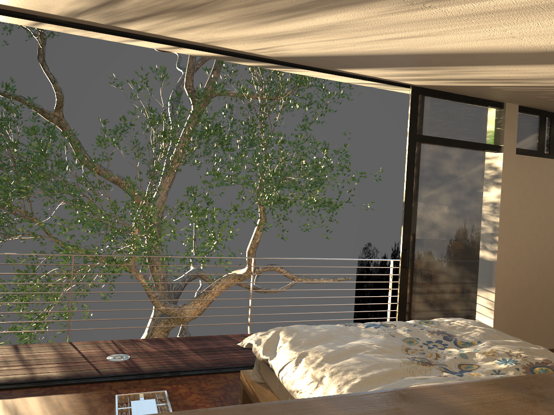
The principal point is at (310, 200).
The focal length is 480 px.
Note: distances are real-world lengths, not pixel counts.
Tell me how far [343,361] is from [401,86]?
2.81 m

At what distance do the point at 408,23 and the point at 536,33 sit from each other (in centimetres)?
55

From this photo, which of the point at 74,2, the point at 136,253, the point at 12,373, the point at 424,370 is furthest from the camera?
the point at 136,253

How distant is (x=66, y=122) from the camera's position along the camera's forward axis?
34.8 feet

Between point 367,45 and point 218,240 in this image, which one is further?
point 218,240

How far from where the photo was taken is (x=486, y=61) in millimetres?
2830

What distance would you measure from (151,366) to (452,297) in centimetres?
273

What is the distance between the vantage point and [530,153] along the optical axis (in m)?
4.87

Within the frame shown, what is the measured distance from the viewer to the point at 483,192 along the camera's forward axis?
4659 millimetres

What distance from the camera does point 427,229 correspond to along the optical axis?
14.5 feet

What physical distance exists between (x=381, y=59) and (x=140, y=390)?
2.78 metres

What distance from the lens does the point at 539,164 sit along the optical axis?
16.0ft

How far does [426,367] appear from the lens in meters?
2.31

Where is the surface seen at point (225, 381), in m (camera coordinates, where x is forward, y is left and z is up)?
(3.53, 0.63, -1.34)

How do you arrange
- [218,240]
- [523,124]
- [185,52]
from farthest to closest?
[218,240]
[523,124]
[185,52]

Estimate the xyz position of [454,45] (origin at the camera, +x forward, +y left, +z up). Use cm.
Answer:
(251, -76, 81)

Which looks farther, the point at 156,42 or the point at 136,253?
the point at 136,253

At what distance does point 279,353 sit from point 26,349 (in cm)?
257

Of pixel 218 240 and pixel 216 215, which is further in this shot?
pixel 218 240

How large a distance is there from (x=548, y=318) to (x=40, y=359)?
15.6 feet

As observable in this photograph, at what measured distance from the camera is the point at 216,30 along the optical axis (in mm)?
2915

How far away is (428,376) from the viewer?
221 cm

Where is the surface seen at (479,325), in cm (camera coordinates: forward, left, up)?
(320, -113, -83)
